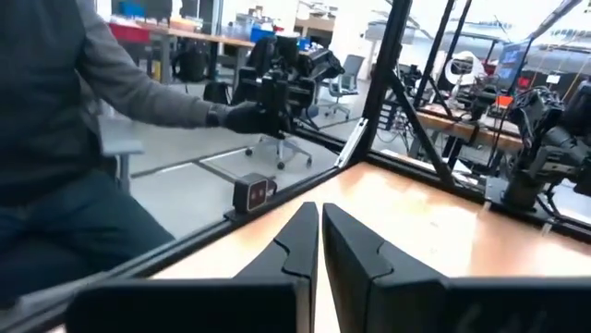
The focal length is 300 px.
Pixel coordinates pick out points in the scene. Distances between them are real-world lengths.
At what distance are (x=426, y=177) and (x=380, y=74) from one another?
267mm

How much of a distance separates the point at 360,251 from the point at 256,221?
14.99 inches

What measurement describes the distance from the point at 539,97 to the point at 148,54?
3407mm

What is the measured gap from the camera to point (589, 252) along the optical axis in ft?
1.757

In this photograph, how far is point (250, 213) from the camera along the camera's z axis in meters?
0.435

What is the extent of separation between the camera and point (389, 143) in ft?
6.859

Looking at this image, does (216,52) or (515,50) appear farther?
(216,52)

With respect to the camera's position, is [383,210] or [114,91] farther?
[114,91]

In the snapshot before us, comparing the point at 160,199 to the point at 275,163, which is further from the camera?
the point at 275,163

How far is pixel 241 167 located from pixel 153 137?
3.390ft

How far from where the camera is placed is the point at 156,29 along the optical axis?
3.125m

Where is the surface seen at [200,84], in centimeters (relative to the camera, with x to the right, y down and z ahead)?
(-126.3, -109.3, 404.7)

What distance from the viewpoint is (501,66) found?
286.2 cm

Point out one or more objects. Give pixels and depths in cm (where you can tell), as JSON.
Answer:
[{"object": "person", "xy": [55, 110]}, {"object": "small box", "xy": [253, 192], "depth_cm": 42.8}]

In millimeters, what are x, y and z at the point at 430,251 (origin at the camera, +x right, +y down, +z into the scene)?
(205, 128, 447)

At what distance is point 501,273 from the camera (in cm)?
42.8

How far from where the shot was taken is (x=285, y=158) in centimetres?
306.6

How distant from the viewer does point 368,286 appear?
63 mm
